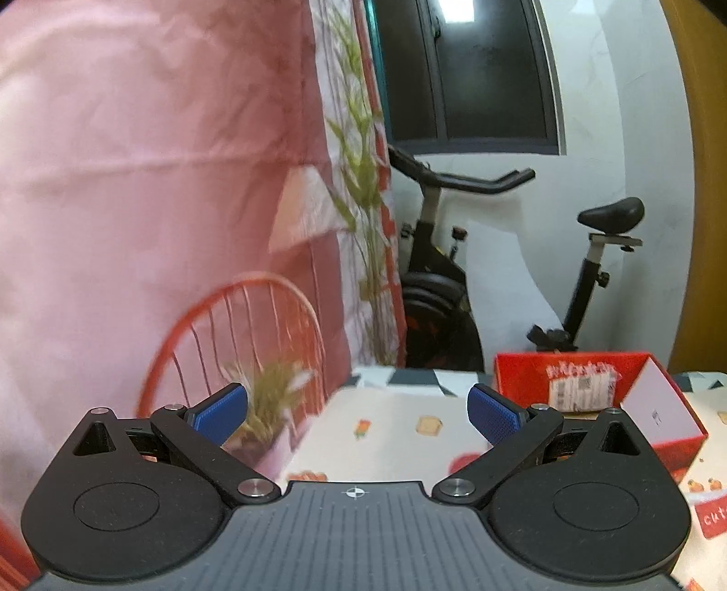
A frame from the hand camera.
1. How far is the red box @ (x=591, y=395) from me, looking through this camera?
approximately 19.1 inches
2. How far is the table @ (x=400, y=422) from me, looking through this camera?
approximately 22.8 inches
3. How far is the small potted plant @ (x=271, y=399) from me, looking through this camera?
approximately 18.3 inches
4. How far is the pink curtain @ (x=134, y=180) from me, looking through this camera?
approximately 9.5 inches
